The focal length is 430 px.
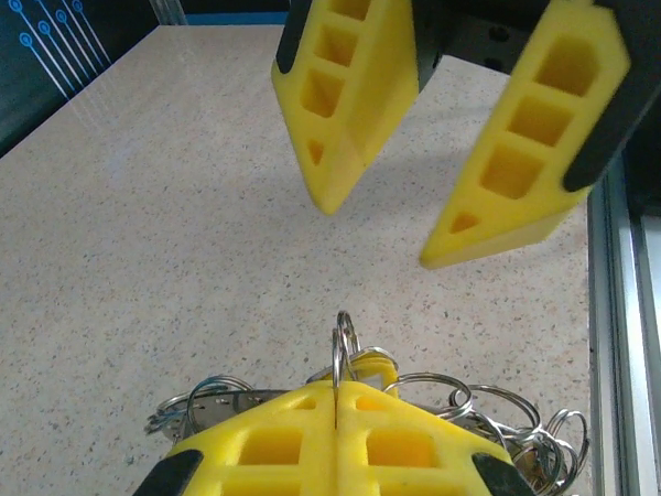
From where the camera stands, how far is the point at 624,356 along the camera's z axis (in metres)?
0.28

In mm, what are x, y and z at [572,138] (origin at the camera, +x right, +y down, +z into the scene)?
(49, -22, 86)

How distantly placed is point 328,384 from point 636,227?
0.37 m

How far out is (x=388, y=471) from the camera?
0.195 feet

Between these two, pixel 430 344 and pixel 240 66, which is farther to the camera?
pixel 240 66

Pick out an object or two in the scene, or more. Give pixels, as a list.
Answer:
- keyring [339,340]

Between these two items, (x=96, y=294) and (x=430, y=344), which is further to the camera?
(x=96, y=294)

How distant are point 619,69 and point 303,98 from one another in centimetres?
6.9

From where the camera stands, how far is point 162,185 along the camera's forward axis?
0.48 meters

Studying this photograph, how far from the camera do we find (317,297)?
0.35 m

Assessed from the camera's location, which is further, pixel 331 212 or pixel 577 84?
pixel 331 212

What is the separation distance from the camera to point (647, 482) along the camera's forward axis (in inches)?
9.35

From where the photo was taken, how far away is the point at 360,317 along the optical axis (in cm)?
33.4

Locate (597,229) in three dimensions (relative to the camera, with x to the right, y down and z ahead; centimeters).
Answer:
(22.2, -1.5, 35.3)

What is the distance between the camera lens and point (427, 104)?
0.50 m

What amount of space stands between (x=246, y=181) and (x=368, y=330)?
0.23 metres

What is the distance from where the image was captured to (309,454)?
6.4 cm

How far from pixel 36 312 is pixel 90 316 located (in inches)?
2.33
